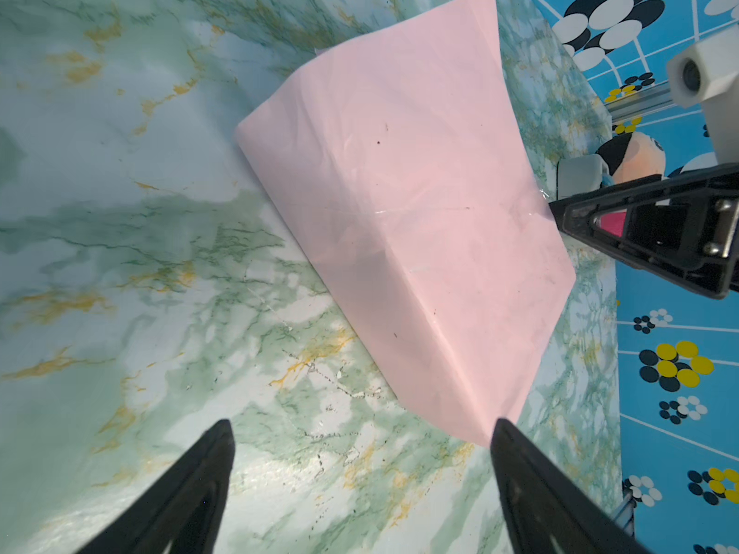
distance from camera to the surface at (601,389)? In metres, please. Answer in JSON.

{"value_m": 0.544}

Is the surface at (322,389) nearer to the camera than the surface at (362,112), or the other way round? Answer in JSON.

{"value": "surface at (362,112)"}

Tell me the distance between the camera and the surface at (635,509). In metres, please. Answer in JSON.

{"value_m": 0.621}

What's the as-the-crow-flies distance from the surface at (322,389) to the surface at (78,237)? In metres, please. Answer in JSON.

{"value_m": 0.143}

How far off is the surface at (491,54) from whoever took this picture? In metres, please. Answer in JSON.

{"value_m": 0.185}

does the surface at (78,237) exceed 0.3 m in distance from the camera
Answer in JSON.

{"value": false}

